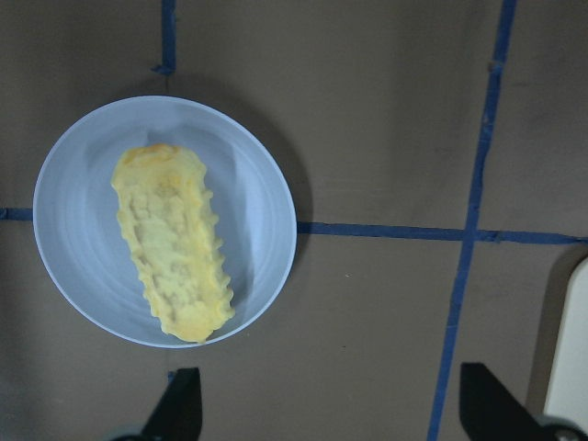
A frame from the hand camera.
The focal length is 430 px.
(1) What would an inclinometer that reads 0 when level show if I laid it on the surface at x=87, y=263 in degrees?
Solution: roughly 29°
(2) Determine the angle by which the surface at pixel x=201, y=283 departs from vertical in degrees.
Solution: roughly 80°
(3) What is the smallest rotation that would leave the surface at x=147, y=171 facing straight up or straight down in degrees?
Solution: roughly 23°
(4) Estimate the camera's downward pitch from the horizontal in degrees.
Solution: roughly 74°
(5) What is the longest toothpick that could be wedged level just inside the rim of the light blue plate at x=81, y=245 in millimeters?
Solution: roughly 186 millimetres
